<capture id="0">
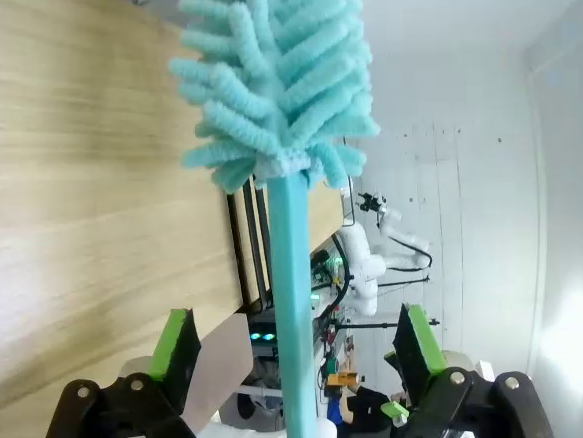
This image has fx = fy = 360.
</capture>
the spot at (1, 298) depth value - 0.22 m
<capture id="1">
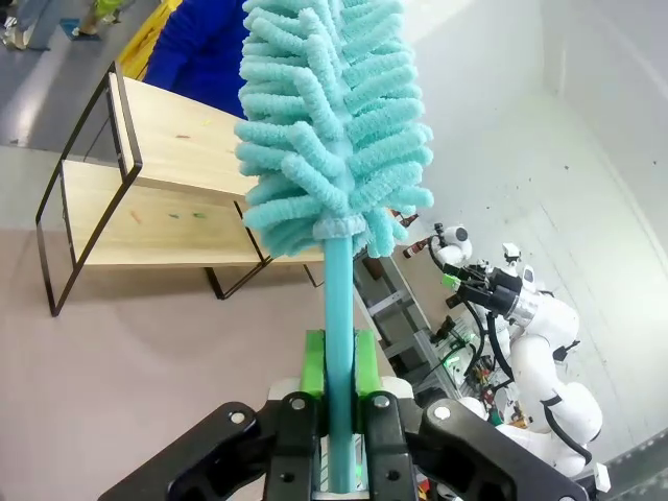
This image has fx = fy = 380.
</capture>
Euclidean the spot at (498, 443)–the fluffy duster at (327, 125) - 0.10 m
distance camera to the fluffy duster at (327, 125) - 0.11 m
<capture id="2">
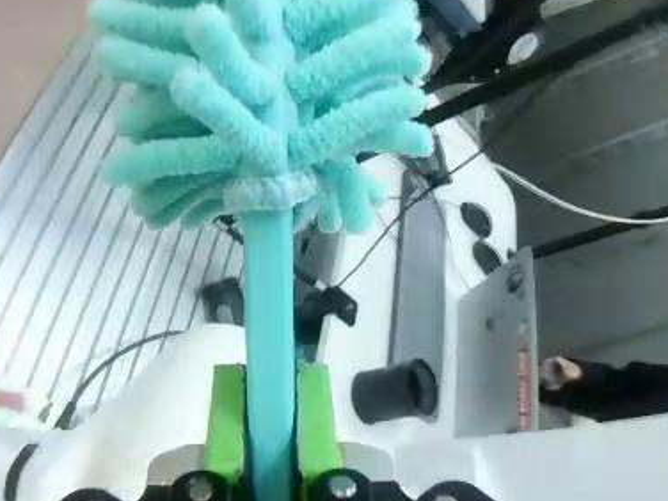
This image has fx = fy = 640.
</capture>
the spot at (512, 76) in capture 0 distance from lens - 2.69 m
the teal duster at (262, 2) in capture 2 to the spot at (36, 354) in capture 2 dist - 0.67 m
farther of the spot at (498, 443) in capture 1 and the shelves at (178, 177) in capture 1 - the shelves at (178, 177) in capture 1
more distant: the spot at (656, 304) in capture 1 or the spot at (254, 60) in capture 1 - the spot at (656, 304) in capture 1
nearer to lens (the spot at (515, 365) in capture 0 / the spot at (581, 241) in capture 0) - the spot at (581, 241) in capture 0
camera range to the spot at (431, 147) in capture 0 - 3.10 m
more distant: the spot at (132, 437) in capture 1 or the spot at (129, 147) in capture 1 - the spot at (132, 437) in capture 1
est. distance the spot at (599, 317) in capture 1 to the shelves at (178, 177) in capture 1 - 3.69 m
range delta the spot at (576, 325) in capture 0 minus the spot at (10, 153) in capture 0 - 1.97 m
